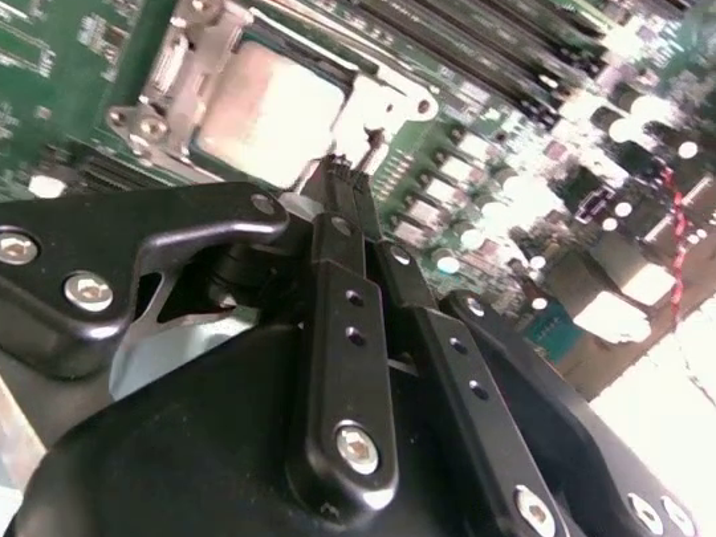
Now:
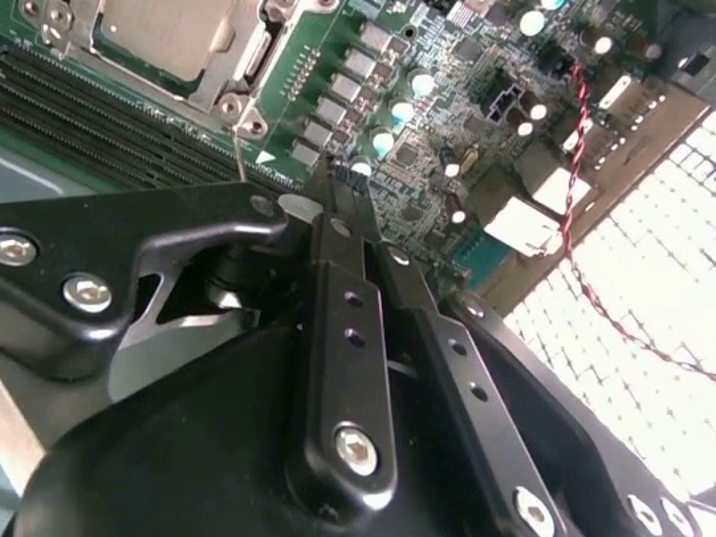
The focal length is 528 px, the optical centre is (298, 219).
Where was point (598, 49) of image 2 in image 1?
[683, 152]
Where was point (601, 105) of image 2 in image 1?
[681, 202]
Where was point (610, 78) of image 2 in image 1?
[690, 177]
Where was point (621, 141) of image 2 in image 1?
[699, 233]
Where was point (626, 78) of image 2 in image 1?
[708, 179]
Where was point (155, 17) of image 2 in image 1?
[255, 130]
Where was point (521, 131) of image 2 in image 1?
[606, 226]
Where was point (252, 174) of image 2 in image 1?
hidden
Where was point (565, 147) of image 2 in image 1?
[644, 239]
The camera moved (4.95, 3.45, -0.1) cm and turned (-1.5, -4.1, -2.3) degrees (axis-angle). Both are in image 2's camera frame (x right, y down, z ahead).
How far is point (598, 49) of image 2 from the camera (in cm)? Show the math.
Same point in image 1: (683, 152)
Lens distortion: small
Corrected for the turn = (683, 152) rotated by (1.5, 4.1, 2.3) degrees = (749, 151)
Parallax in x = 749 - 598 = 151 px
Pixels from centre = 749 - 298 = 451 px
Depth = (focal length * move right - pixels from centre * move ahead) / parallax = (528 * 4.95 - 451 * (-0.1)) / 151 = (2613.6 - (-45.1)) / 151 = 2658.7 / 151 = 17.6 cm
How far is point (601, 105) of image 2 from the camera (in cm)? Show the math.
Same point in image 1: (681, 202)
Lens distortion: small
Corrected for the turn = (681, 202) rotated by (1.5, 4.1, 2.3) degrees = (743, 204)
Parallax in x = 743 - 601 = 142 px
Pixels from centre = 743 - 298 = 445 px
Depth = (focal length * move right - pixels from centre * move ahead) / parallax = (528 * 4.95 - 445 * (-0.1)) / 142 = (2613.6 - (-44.5)) / 142 = 2658.1 / 142 = 18.7 cm
